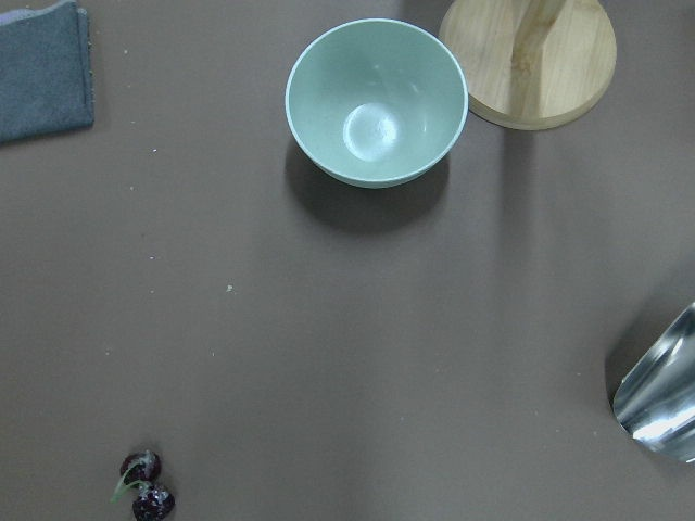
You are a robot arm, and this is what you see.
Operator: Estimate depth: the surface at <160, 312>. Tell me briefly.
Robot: Approximately 15.6 in.
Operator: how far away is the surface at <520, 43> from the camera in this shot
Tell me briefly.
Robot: Around 16.3 in.
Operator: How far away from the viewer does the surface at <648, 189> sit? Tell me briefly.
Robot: Somewhere near 15.9 in.
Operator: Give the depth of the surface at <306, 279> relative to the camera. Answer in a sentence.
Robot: It's roughly 15.6 in from the lens.
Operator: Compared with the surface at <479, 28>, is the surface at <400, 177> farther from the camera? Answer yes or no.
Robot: no
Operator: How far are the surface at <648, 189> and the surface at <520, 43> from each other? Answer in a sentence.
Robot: I'd say 6.2 in.
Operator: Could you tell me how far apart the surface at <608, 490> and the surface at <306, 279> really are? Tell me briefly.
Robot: Around 10.5 in, point to point.
